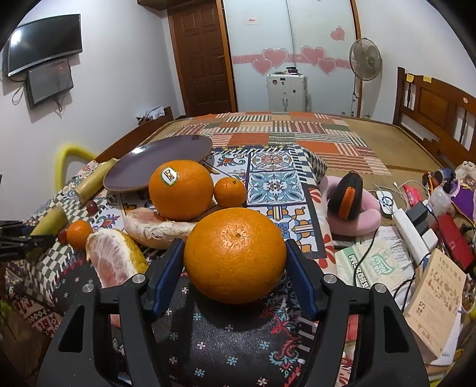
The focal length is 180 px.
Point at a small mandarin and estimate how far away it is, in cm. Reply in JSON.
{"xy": [230, 192], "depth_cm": 17.8}
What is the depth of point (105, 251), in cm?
13.2
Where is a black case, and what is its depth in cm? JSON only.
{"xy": [350, 202], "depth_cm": 28.6}
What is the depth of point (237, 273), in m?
0.09
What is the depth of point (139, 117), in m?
1.74
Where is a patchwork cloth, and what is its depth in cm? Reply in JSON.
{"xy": [277, 185], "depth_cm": 21.5}
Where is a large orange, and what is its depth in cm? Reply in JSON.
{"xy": [235, 254], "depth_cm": 8.8}
